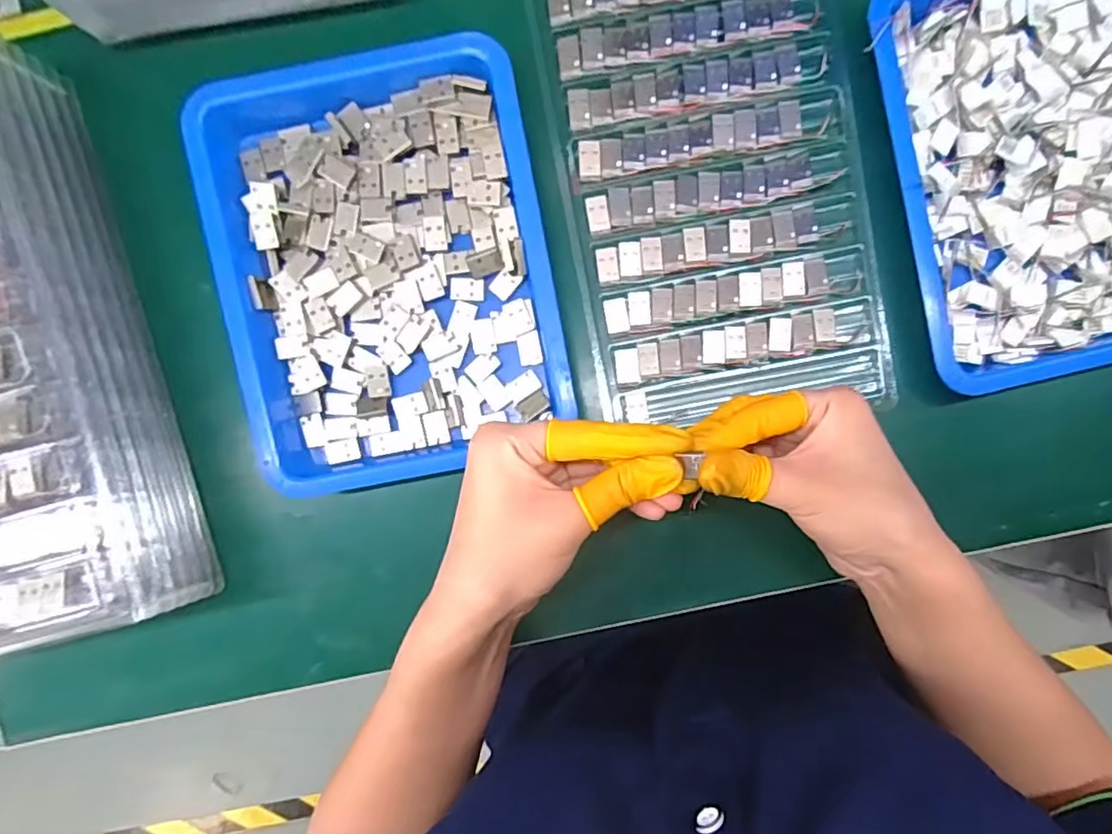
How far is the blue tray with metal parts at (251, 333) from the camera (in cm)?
31.8
